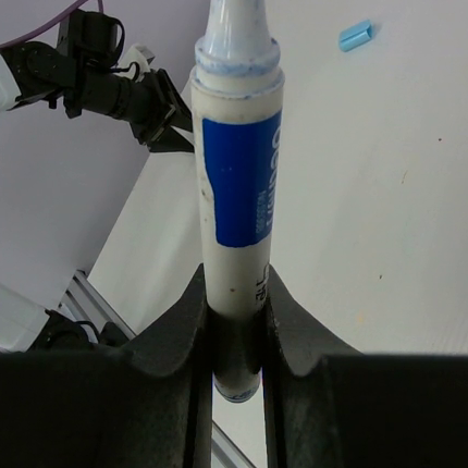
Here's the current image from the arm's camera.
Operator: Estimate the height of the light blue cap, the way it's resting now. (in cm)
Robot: 1.6 centimetres.
